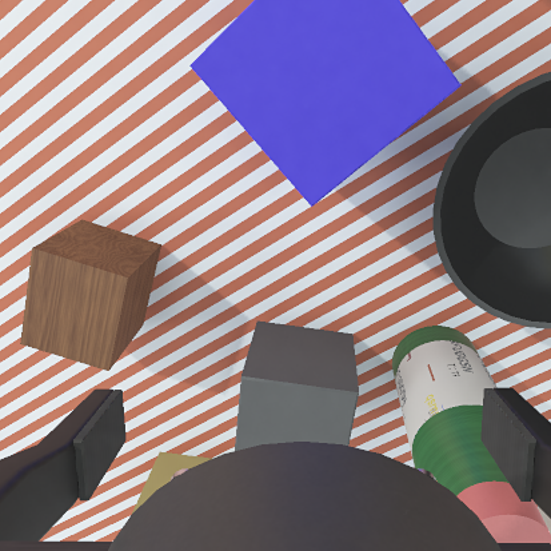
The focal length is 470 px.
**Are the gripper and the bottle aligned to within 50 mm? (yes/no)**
no

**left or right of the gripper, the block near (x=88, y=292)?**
left

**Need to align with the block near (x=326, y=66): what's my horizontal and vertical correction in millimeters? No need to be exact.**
right 8 mm, then up 97 mm

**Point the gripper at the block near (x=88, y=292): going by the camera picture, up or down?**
up

